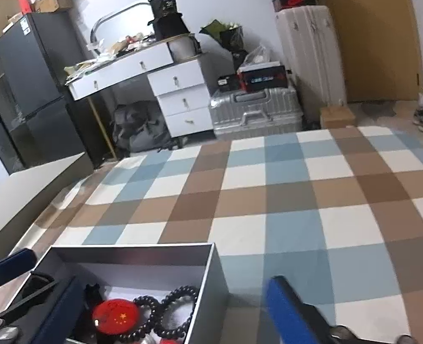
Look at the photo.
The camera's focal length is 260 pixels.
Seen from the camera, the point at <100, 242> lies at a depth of 32.7 cm.
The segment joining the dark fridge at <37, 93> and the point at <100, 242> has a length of 191.3 cm.
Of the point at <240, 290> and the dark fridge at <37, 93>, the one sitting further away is the dark fridge at <37, 93>.
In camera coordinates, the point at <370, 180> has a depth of 30.5 cm.
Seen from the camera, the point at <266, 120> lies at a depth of 131.4 cm.
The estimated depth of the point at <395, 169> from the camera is 30.8 cm.
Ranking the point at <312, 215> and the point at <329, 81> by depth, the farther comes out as the point at <329, 81>.
